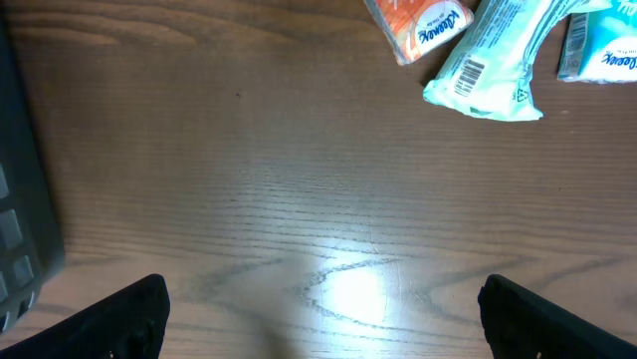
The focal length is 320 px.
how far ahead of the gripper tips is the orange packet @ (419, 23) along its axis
Depth-wise, along the approach, the orange packet @ (419, 23) lies in front of the fingers by 16.1 cm.
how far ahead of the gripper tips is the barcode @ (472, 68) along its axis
Depth-wise, along the approach, the barcode @ (472, 68) lies in front of the fingers by 15.7 cm.
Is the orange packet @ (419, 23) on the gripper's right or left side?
Relative to the gripper, the orange packet @ (419, 23) is on the right.
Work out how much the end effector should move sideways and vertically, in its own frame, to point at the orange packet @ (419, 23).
In the gripper's own frame, pointing the fingers straight at the orange packet @ (419, 23) calls for a shift of 6.4 cm right and 7.2 cm up.
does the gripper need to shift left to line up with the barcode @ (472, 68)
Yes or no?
no
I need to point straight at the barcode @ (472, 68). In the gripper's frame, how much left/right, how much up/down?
Aligning the claw with the barcode @ (472, 68) in the gripper frame takes 10.2 cm right and 4.5 cm up.
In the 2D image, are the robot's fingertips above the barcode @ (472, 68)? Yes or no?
No.
